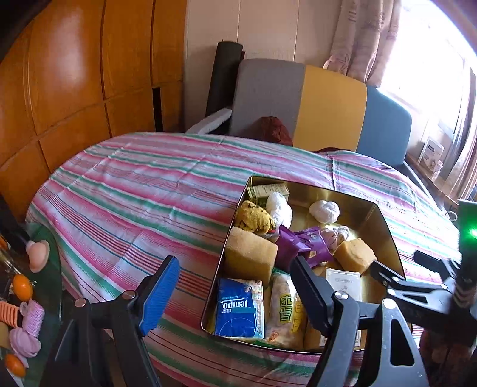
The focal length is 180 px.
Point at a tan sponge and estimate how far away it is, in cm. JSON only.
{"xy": [250, 255], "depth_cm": 20.5}
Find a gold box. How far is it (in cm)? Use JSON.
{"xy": [361, 215], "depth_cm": 31.7}
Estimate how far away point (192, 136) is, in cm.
57.5
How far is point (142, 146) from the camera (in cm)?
53.4
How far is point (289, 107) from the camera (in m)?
0.856
